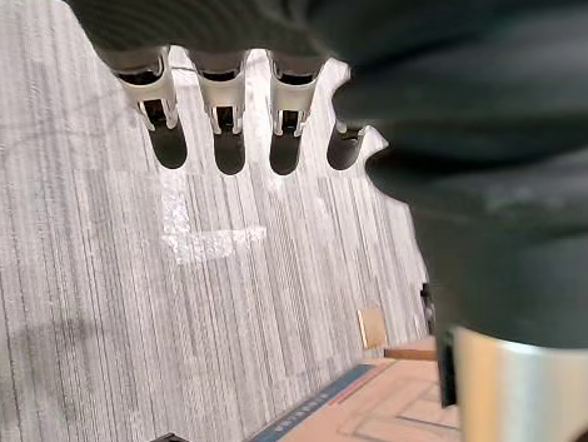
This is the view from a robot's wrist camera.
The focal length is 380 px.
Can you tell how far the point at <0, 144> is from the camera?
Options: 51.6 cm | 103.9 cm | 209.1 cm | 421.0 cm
51.6 cm
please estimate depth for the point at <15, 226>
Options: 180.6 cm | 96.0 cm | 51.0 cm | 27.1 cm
51.0 cm
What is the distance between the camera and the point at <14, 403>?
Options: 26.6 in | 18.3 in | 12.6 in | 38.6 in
18.3 in
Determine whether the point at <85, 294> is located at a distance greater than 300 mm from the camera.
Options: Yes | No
Yes
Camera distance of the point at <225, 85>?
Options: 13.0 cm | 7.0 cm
13.0 cm
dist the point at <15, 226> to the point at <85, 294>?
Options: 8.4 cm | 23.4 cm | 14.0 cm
14.0 cm
